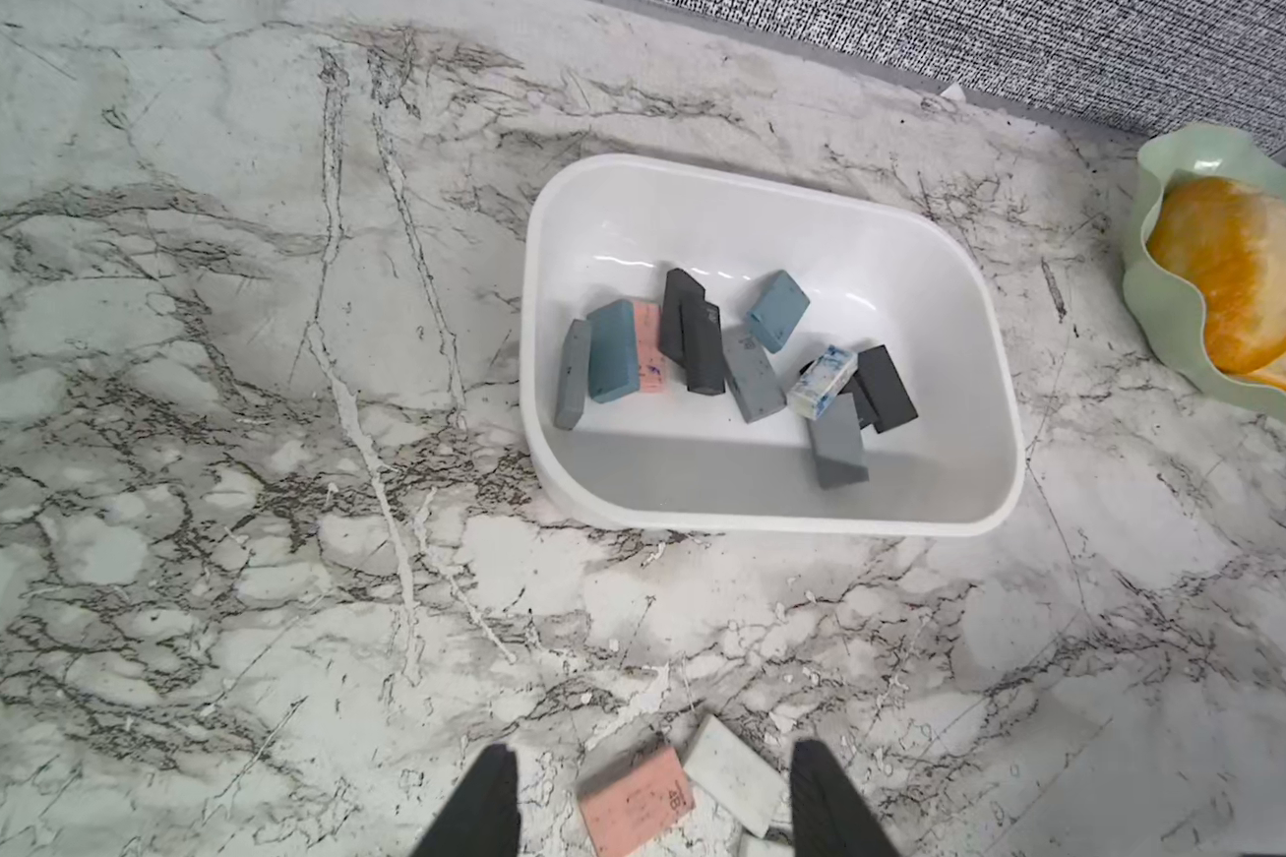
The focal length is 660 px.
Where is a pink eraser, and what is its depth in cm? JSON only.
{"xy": [645, 802], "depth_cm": 26.7}
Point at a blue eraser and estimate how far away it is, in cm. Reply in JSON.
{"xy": [613, 323], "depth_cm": 31.9}
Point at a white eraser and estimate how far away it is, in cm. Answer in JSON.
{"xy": [724, 765], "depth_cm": 28.0}
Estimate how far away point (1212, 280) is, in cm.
42.0
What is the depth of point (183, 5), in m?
0.326
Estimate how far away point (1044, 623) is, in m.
0.362
